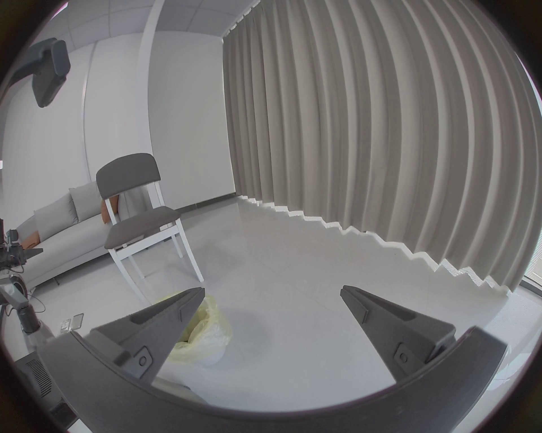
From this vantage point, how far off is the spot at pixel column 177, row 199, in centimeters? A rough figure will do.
Roughly 193 centimeters from the viewpoint.
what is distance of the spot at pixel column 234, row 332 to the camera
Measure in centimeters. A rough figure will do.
Its depth is about 51 centimeters.
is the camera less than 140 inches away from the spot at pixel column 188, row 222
Yes.
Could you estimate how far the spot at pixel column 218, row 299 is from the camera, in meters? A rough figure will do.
0.67 meters, roughly.
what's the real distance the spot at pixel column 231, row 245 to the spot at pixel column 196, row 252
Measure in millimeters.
roughly 280 millimeters
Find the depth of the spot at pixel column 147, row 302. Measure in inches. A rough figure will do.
Looks like 23 inches.
